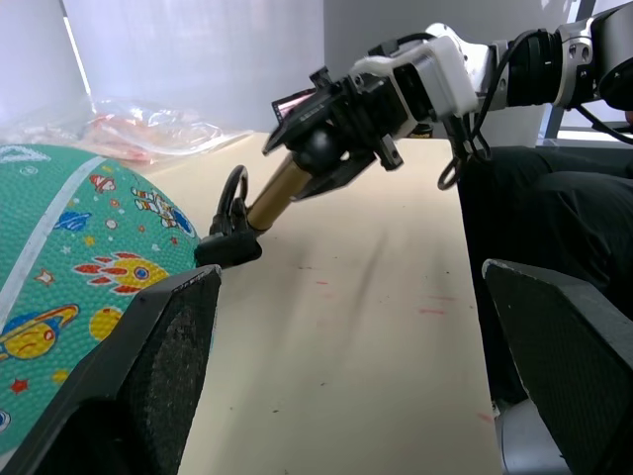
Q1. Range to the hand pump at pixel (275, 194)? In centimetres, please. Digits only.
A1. 31.5

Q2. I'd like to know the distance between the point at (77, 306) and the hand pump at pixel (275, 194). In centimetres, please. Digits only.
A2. 19.4

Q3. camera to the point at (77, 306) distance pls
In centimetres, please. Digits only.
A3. 13.8

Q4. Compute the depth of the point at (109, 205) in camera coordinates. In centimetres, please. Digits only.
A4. 16.4

